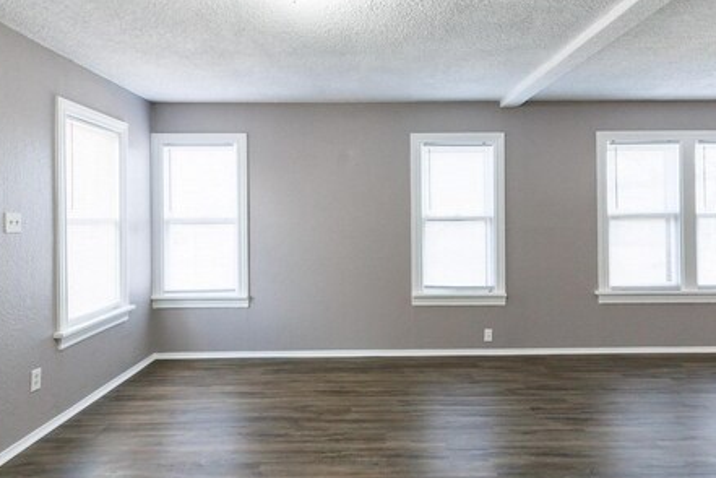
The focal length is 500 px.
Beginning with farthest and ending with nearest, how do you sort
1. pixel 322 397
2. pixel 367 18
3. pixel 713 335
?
pixel 713 335 → pixel 322 397 → pixel 367 18

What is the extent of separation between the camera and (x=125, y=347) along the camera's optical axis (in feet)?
14.0

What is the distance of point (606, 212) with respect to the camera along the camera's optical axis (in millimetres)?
4724

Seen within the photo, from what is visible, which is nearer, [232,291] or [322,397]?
[322,397]

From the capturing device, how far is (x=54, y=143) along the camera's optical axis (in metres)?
3.24

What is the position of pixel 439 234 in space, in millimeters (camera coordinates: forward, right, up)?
(4778, 788, 43)

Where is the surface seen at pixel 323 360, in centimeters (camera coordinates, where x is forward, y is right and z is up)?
(470, -32, -114)

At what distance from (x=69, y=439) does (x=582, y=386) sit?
11.9 feet

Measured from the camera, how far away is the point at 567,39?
3012mm

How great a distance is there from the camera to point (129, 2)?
2.50 m

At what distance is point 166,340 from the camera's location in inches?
189

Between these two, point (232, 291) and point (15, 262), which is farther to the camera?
point (232, 291)

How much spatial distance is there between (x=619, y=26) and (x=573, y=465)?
7.83 feet

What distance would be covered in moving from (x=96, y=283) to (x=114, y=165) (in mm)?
965

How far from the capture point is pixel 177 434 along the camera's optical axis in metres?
3.14

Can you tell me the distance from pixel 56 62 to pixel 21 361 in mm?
1895

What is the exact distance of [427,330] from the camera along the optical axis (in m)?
4.78

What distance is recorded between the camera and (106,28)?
285 centimetres

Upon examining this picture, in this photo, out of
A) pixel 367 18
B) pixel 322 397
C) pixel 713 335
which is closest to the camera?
pixel 367 18

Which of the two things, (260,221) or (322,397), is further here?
(260,221)

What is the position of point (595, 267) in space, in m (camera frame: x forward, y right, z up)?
(4.74, 2.29, -0.27)

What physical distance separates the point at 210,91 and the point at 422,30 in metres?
2.19

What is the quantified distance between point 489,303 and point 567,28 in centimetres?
266
